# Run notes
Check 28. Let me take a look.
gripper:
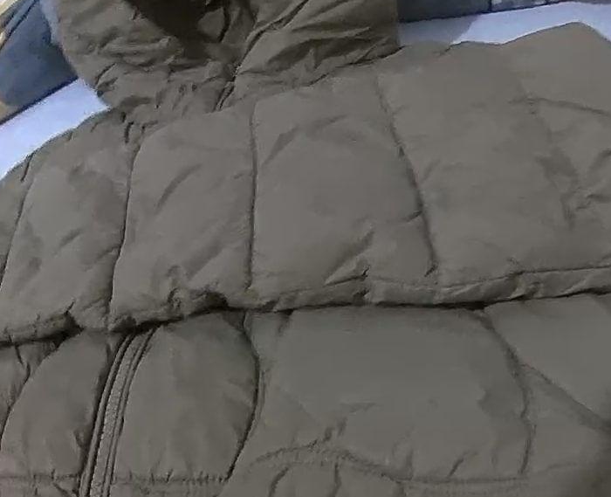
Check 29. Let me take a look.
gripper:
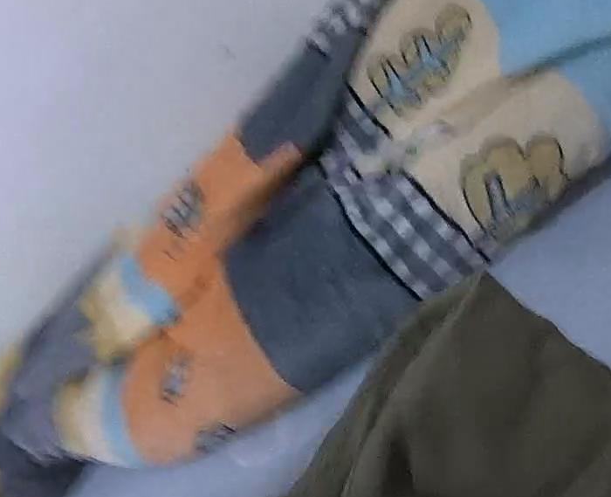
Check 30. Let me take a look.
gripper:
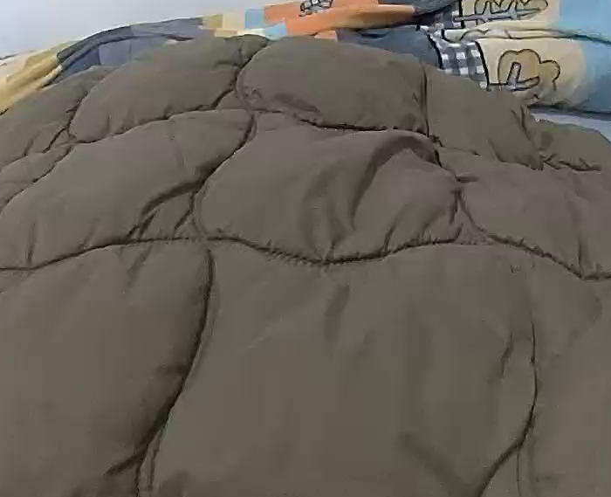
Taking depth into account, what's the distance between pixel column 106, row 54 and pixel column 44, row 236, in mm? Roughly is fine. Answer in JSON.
{"answer_mm": 616}
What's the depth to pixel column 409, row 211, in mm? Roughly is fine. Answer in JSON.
{"answer_mm": 181}
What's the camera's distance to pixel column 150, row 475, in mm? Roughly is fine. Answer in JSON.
{"answer_mm": 115}
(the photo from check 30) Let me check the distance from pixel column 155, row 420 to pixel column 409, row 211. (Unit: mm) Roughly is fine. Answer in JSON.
{"answer_mm": 107}
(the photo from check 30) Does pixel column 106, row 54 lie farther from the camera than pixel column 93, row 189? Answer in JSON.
{"answer": true}
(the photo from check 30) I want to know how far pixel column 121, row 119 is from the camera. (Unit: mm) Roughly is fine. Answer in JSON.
{"answer_mm": 249}
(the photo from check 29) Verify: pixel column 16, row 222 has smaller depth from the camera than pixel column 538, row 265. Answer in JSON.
{"answer": false}
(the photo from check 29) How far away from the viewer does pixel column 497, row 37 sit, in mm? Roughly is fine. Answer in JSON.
{"answer_mm": 361}
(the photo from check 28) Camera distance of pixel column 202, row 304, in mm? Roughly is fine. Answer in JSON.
{"answer_mm": 217}
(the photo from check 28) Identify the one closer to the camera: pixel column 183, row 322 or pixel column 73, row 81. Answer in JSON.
{"answer": "pixel column 183, row 322"}
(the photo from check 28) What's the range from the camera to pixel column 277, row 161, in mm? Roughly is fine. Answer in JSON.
{"answer_mm": 258}
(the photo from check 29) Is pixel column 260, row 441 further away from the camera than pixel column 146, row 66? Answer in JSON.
{"answer": false}
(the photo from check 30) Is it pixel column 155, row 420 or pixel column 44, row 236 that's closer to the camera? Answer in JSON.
{"answer": "pixel column 155, row 420"}
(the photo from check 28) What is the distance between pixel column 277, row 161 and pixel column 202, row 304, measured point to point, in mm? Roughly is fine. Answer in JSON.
{"answer_mm": 82}
